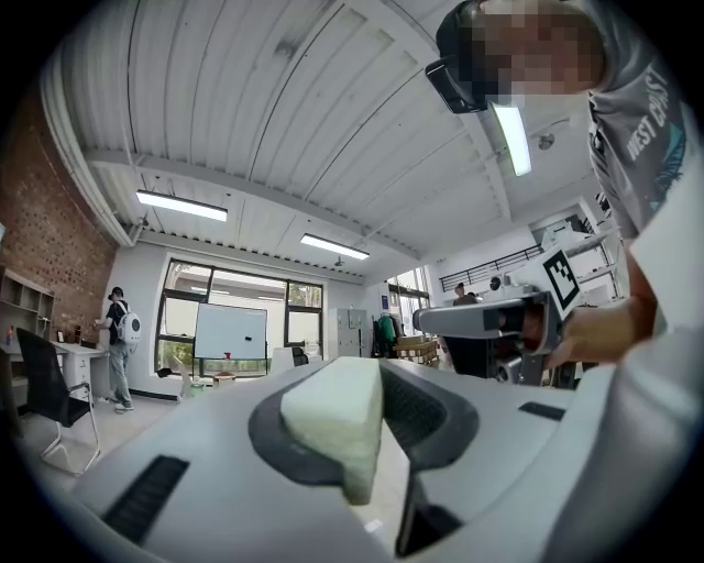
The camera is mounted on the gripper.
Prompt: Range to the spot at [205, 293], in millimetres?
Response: Approx. 2718 millimetres

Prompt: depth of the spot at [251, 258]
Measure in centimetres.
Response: Approx. 317.8 centimetres

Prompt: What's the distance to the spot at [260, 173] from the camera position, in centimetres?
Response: Approx. 154.9 centimetres

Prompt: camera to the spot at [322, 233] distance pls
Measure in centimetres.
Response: Approx. 284.8 centimetres

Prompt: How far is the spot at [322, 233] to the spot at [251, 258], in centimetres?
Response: Approx. 171.6 centimetres

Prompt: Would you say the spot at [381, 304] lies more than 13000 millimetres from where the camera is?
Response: No

